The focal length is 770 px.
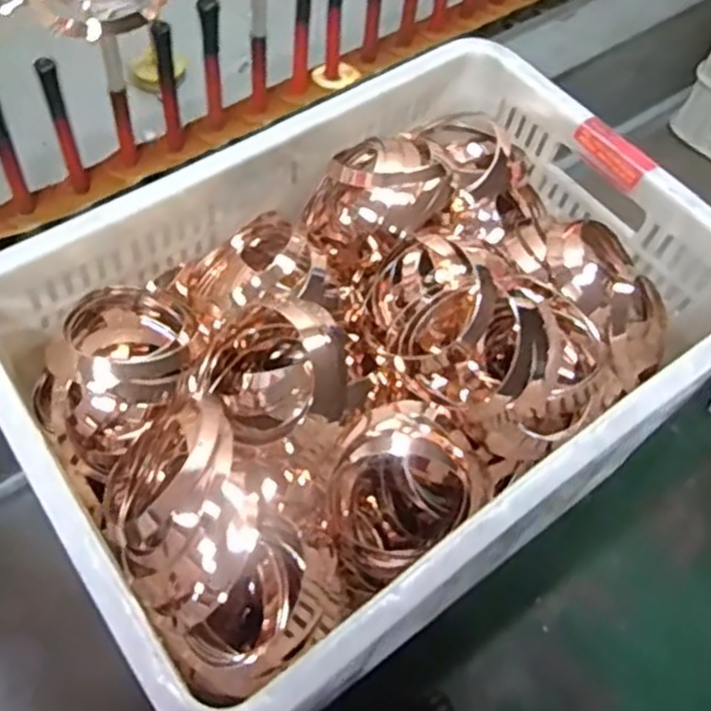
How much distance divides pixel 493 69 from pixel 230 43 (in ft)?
1.065

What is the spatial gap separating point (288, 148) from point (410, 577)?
36.4cm

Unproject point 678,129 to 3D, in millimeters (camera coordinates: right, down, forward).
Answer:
(459, -330, 1114)

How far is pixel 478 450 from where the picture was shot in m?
0.576

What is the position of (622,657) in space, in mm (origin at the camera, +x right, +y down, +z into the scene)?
(468, 527, 1446)

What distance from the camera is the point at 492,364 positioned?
57.7 centimetres

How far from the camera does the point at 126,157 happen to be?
73.8 cm

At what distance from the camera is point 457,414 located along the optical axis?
570 mm

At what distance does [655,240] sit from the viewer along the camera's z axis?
26.16 inches

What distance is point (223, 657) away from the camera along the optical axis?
50.6cm

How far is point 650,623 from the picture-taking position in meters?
1.462

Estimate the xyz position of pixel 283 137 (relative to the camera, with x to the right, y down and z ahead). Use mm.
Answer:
(-61, -184, 625)

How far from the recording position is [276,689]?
41.6 centimetres

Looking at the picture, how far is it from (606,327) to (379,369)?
189mm

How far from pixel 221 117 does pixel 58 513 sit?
19.10 inches

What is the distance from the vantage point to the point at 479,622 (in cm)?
135.9
